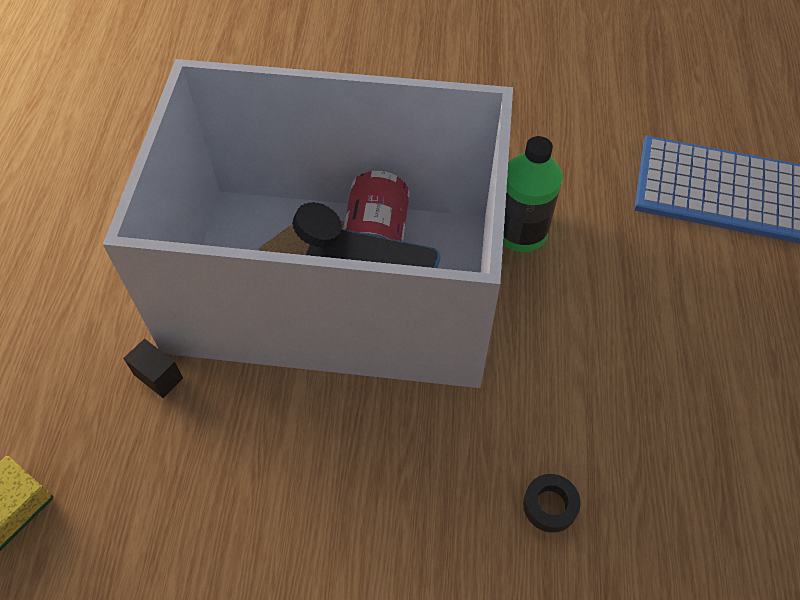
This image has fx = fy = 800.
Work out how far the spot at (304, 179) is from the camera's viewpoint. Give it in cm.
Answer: 103.6 cm
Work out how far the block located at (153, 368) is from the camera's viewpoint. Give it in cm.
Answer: 89.3 cm
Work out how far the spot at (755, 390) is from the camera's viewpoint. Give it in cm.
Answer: 92.4 cm
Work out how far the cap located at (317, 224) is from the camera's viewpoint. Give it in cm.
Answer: 90.0 cm
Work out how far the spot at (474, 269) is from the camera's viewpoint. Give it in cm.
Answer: 101.1 cm
